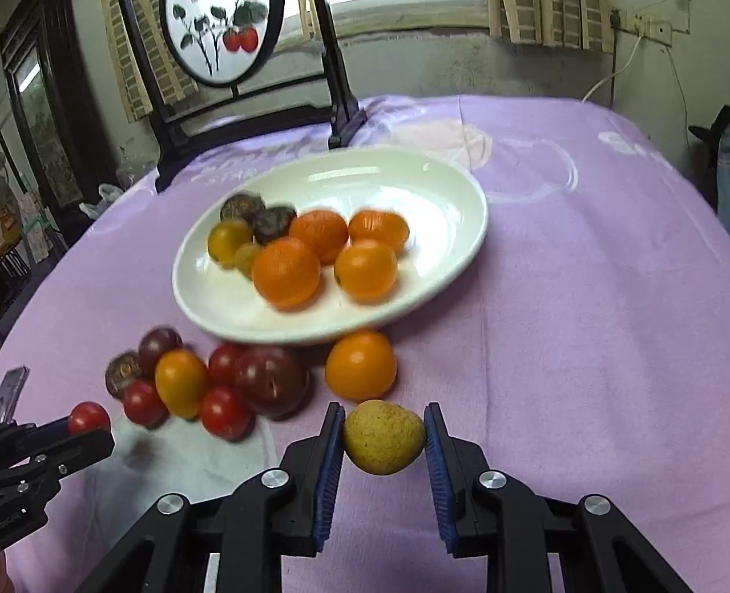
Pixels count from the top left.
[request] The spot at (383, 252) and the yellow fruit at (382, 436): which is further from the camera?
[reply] The spot at (383, 252).
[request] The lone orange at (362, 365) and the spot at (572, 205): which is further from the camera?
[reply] The spot at (572, 205).
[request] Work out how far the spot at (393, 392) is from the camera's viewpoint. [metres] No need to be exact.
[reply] Around 0.19 m.
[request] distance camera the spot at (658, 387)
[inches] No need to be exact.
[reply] Around 6 in.
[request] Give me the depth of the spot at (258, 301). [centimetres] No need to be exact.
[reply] Around 25 cm.
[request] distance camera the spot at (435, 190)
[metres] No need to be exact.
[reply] Around 0.30 m.
